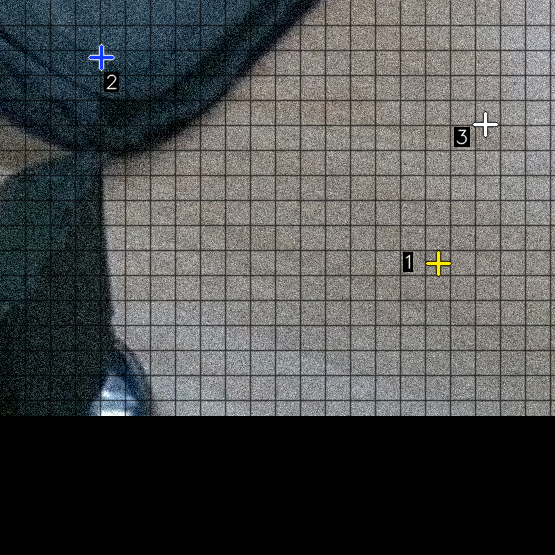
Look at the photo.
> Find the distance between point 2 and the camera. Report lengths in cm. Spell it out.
twenty-six centimetres
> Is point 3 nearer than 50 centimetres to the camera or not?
yes
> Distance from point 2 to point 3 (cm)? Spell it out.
twelve centimetres
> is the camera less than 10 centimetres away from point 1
no
